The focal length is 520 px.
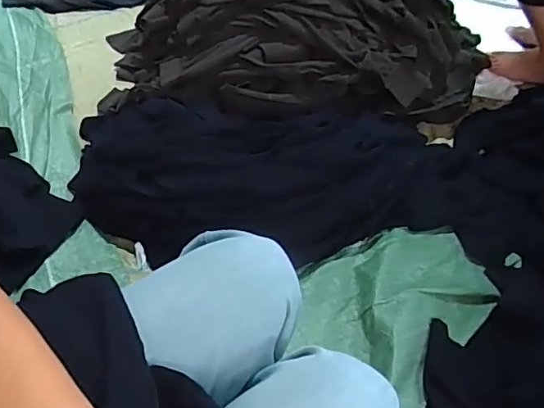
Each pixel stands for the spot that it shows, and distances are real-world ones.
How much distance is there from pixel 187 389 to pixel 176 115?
0.715 m

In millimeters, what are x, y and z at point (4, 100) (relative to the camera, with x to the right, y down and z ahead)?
(-604, -234, 1109)

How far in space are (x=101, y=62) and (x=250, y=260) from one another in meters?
0.969

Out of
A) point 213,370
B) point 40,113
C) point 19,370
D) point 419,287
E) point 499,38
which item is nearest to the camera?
point 19,370

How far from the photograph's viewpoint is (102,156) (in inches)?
39.18

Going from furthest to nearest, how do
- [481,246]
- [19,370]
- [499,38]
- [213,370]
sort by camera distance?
[499,38], [481,246], [213,370], [19,370]

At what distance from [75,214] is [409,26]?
30.61 inches

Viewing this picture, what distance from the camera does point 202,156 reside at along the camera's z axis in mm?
906

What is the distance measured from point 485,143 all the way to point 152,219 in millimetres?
750

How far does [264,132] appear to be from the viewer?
0.969 meters

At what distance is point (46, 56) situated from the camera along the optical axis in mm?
1233

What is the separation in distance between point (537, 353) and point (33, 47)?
1.251 m

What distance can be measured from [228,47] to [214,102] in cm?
12.6

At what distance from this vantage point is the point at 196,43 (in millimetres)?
1125

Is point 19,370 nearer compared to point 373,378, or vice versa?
point 19,370

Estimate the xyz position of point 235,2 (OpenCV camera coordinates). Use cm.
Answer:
(-7.9, -43.5, 108.7)

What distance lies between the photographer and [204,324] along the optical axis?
432 millimetres

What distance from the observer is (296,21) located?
1.089m

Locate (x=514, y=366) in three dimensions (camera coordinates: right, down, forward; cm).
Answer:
(34.6, 23.2, 79.7)

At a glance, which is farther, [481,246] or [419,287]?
[481,246]

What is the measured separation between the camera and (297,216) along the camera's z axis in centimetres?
91.1

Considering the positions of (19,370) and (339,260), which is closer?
(19,370)

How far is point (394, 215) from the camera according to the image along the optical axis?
1002 mm
